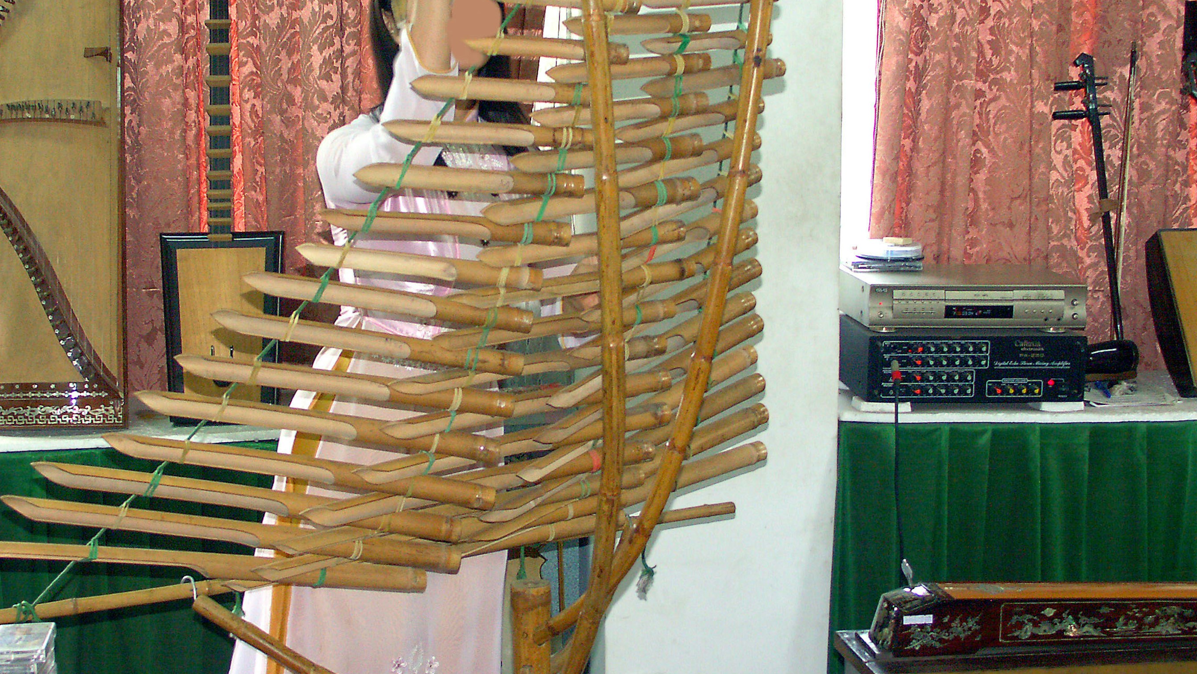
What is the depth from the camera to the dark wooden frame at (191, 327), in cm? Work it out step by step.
Edge pixels: (220, 234), (218, 395)
Actual span parallel to the image plane ≈ 33.2 cm
Apparent span = sqrt((220 - 218)^2 + (395 - 234)^2) = 161 px
Focal length ≈ 1250 px
Distance from the camera = focal length * actual span / apparent span = 1250 * 33.2 / 161 = 257.8 cm
